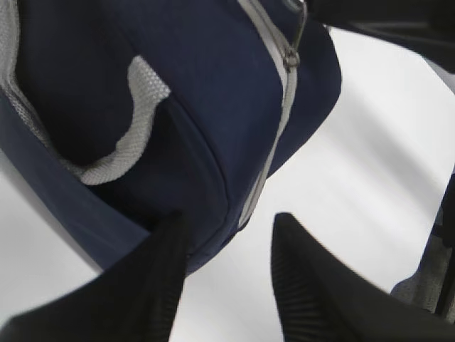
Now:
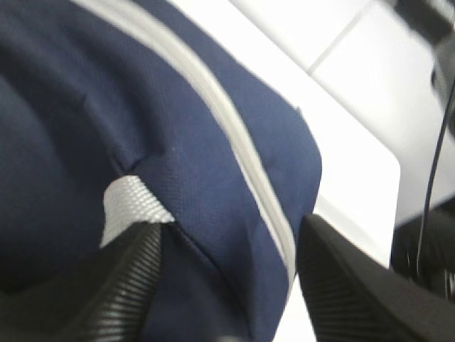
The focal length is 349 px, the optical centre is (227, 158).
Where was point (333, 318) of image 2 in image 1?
on the gripper
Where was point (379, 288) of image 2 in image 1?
on the gripper
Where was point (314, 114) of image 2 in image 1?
[381, 57]
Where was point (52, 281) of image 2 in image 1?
on the gripper
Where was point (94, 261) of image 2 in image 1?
on the gripper
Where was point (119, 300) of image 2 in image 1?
on the gripper
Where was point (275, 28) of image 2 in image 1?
out of view
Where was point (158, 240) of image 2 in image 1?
on the gripper
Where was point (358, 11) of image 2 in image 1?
out of view
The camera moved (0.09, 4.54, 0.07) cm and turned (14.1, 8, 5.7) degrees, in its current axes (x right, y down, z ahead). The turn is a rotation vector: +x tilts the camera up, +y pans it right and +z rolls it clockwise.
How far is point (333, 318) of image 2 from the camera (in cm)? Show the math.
Match in image 1: it moves with the camera, so can't triangulate
Depth by eye ≈ 8.8 cm
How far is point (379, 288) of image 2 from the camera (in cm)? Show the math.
Match in image 1: it moves with the camera, so can't triangulate
Depth by eye ≈ 7.3 cm
